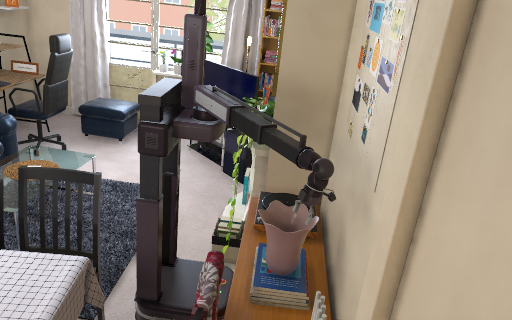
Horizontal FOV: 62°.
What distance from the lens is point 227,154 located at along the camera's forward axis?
4.726m

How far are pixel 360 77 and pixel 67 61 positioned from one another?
386.0cm

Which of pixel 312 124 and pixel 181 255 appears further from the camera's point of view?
pixel 181 255

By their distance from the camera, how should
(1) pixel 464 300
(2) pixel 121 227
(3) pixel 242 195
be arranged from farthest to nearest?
(3) pixel 242 195 > (2) pixel 121 227 > (1) pixel 464 300

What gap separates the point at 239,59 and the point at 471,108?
4.922 meters

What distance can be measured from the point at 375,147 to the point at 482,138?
28.35 inches

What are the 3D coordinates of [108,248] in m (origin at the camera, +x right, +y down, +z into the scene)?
(-1.127, 0.676, 3.267)

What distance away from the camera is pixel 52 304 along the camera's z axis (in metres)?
1.658

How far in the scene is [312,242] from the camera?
2228 millimetres

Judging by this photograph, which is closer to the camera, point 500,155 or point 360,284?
point 500,155

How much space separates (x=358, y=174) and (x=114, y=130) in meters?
4.310

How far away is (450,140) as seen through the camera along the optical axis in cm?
80.7

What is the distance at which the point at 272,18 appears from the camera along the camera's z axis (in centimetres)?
541.4

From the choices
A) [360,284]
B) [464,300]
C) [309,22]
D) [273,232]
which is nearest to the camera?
[464,300]

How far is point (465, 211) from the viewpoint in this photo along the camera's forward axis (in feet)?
2.323

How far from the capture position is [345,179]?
1929 millimetres

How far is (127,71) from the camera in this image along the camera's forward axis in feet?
19.576

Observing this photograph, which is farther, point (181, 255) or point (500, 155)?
point (181, 255)

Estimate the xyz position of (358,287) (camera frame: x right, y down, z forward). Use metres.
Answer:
(0.337, 0.419, 1.404)

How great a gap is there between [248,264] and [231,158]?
8.996 feet

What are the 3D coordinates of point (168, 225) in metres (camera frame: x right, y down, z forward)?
(-0.540, 0.404, 2.637)

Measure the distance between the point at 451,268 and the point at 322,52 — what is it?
6.040ft

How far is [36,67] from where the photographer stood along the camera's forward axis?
506.5 centimetres
